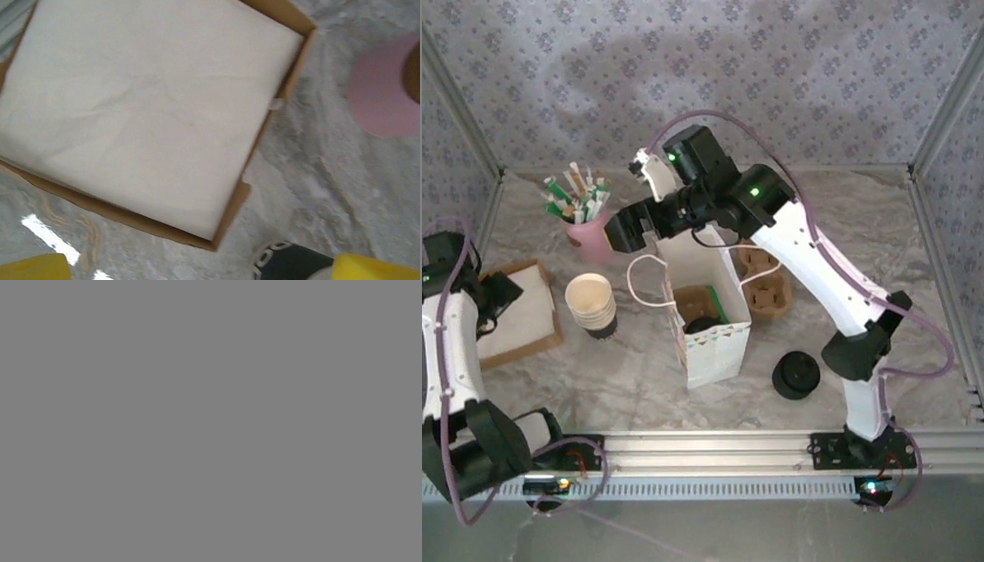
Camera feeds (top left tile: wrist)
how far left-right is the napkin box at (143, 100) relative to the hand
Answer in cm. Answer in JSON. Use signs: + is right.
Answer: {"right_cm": -4.6}
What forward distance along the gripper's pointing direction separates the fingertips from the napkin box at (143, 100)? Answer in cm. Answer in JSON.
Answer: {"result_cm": 15.8}
